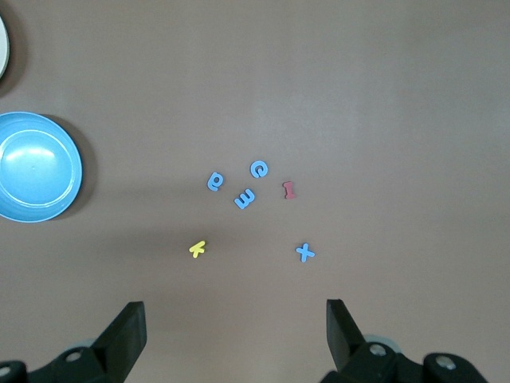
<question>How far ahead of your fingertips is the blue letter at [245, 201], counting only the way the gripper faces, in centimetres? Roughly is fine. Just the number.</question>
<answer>42</answer>
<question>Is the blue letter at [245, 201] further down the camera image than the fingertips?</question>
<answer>no</answer>
